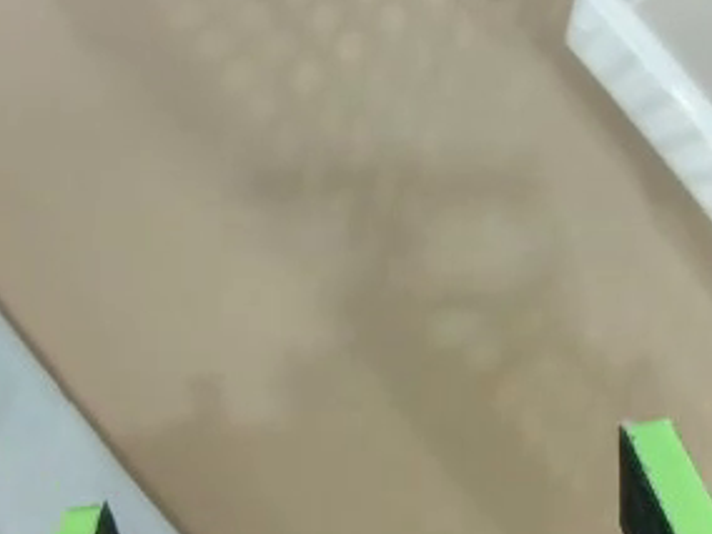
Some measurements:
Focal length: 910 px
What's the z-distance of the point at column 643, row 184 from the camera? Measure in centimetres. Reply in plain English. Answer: The camera is separated from the point at column 643, row 184 by 25.2 cm.
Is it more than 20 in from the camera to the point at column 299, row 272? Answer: no
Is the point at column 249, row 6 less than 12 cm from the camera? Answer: no
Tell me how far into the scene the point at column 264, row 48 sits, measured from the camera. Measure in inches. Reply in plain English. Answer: The point at column 264, row 48 appears at a camera distance of 10.1 in.
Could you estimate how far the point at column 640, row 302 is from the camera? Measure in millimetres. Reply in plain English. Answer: The point at column 640, row 302 lies at roughly 253 mm from the camera.
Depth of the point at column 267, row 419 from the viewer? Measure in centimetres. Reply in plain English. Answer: The point at column 267, row 419 has a depth from the camera of 25.8 cm.
